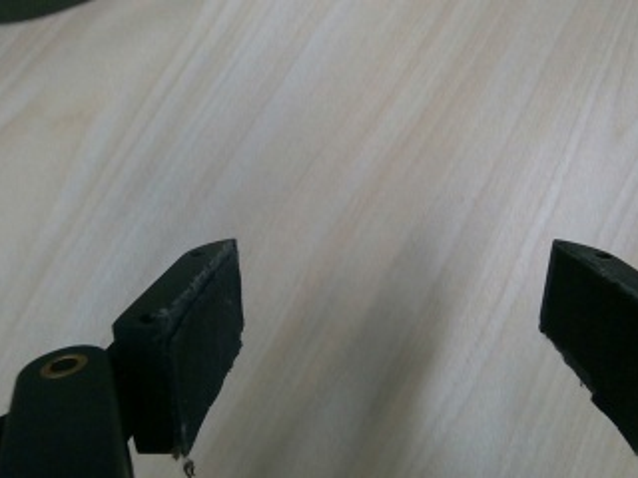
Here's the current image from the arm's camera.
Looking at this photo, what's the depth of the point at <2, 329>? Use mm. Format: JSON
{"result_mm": 145}
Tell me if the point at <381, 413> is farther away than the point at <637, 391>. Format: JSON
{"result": true}
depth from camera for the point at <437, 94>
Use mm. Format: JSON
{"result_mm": 158}
